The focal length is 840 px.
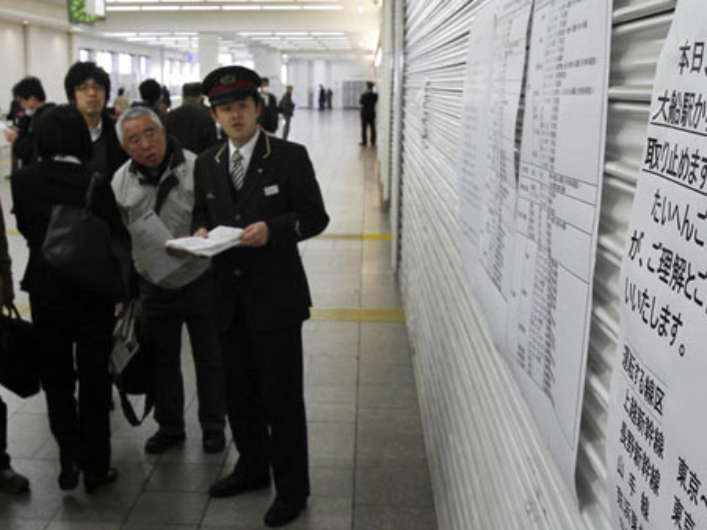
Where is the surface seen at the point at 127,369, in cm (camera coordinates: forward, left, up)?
(391, 106, -49)

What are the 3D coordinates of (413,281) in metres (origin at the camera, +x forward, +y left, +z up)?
(5.35, -0.38, -0.11)

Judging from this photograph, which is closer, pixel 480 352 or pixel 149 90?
pixel 480 352

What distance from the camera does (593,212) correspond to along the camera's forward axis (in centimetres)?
118

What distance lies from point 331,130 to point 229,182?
89.2ft

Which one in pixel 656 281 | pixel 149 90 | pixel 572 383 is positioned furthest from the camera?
pixel 149 90

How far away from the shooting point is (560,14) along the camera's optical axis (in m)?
1.42

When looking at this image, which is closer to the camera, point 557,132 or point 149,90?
point 557,132

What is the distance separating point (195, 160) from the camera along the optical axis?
159 inches

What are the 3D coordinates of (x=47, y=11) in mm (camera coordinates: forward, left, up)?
(26052, 9504, 7857)

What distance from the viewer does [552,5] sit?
1.47 metres

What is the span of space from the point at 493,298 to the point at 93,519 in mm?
2415

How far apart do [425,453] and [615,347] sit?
3142 millimetres

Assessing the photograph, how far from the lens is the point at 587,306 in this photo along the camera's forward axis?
47.2 inches

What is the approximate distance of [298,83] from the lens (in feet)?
187

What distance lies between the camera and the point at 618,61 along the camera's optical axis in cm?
119

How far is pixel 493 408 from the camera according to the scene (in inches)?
85.5

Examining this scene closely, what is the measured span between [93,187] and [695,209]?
3.17 meters

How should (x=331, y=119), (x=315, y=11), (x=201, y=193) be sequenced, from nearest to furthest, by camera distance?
(x=201, y=193)
(x=315, y=11)
(x=331, y=119)

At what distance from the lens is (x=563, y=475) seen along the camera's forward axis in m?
1.34

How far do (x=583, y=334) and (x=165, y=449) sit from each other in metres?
3.42

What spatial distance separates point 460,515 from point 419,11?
3299 mm

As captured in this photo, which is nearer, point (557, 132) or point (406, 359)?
point (557, 132)
